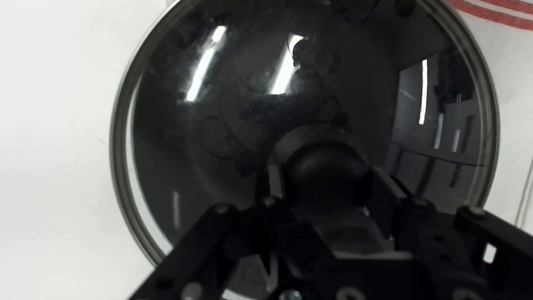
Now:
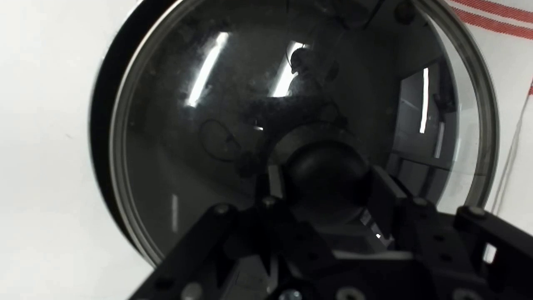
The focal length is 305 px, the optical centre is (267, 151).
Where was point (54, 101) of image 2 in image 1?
[87, 107]
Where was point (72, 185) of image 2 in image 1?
[104, 188]
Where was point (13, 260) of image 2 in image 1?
[46, 264]
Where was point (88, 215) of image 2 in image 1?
[119, 218]
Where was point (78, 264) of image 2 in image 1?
[109, 267]
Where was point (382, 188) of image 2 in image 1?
on the gripper
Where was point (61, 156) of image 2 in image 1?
[93, 160]
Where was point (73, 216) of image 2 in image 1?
[104, 220]
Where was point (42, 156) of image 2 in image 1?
[75, 160]
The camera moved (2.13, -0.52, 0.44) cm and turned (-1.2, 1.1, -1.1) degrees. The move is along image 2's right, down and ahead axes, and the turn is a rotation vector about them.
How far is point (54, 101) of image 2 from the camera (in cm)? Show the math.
Same point in image 1: (87, 107)
Lens distortion: small
Without the rotation = (87, 107) rotated by (1.2, -1.1, 1.1) degrees = (79, 96)
Disparity in x = 79 - 54 = 25 px
Pixels from centre = 79 - 267 = -188 px
Depth = (focal length * move right - pixels from centre * move ahead) / disparity = (305 * 2.13 - (-188) * 0.44) / 25 = (649.65 - (-82.72)) / 25 = 732.37 / 25 = 29.3 cm
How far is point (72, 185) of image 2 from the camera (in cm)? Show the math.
Same point in image 1: (104, 188)
Lens distortion: small
Without the rotation = (104, 188) rotated by (1.2, -1.1, 1.1) degrees = (96, 179)
Disparity in x = 96 - 72 = 24 px
Pixels from centre = 96 - 267 = -171 px
Depth = (focal length * move right - pixels from centre * move ahead) / disparity = (305 * 2.13 - (-171) * 0.44) / 24 = (649.65 - (-75.24)) / 24 = 724.89 / 24 = 30.2 cm
